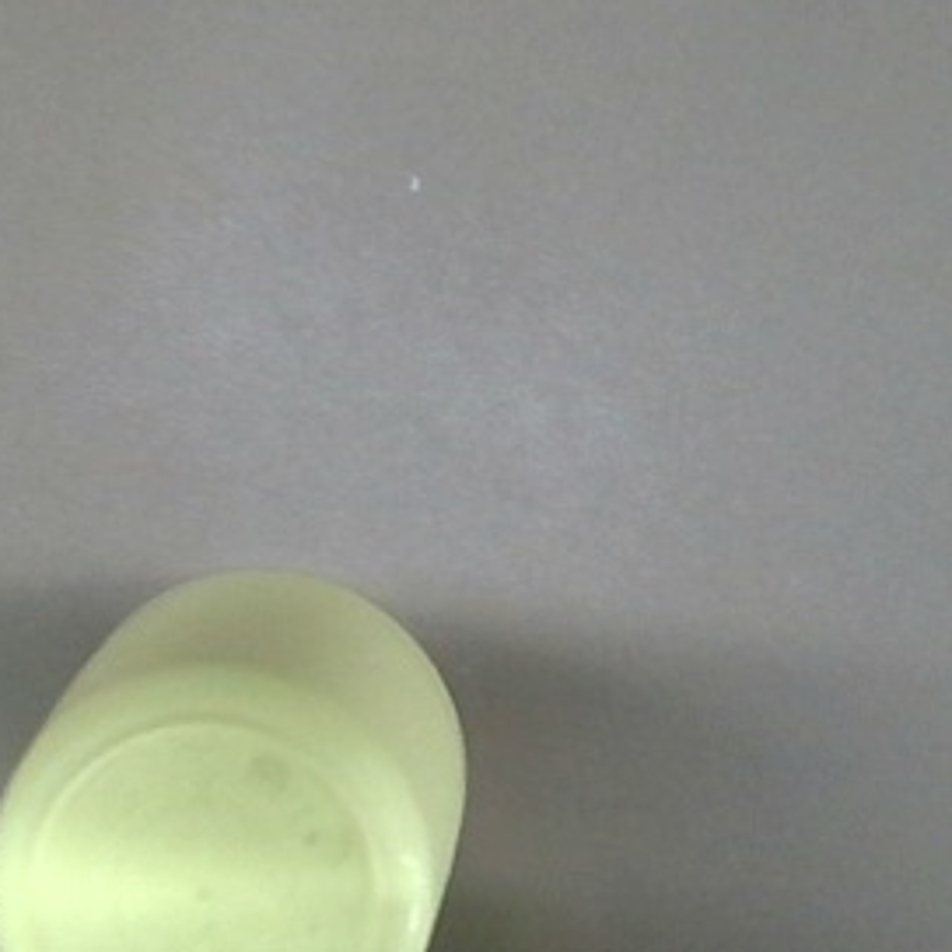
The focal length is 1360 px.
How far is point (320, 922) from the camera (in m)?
0.166
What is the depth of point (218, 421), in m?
0.251
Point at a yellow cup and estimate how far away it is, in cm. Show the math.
Location: (225, 831)
Edges: (19, 769), (434, 907)
Size in the image = √((434 − 19)² + (907 − 769)²) = 437 px
True size ≈ 5.5 cm
Distance from the camera = focal length × true size ÷ size in the image = 1360 × 5.5 ÷ 437 = 17.1 cm
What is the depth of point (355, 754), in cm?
16.9
